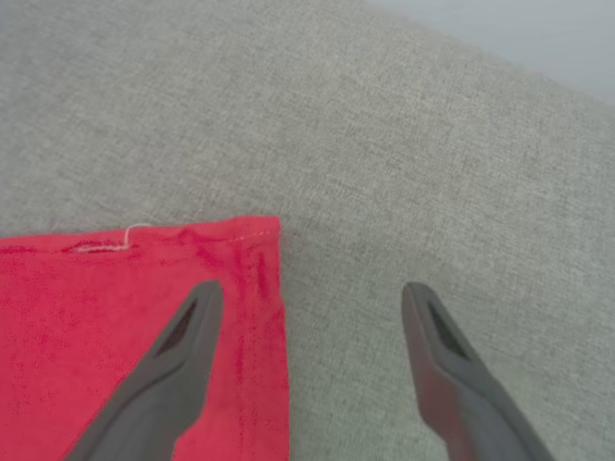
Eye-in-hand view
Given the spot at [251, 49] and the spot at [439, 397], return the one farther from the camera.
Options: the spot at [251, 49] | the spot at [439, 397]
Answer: the spot at [251, 49]
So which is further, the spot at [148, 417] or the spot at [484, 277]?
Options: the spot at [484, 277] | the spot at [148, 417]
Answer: the spot at [484, 277]
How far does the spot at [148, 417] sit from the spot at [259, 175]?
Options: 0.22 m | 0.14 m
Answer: 0.14 m
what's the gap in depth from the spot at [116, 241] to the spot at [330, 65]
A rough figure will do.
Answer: 0.05 m
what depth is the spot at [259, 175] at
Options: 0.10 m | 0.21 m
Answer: 0.21 m
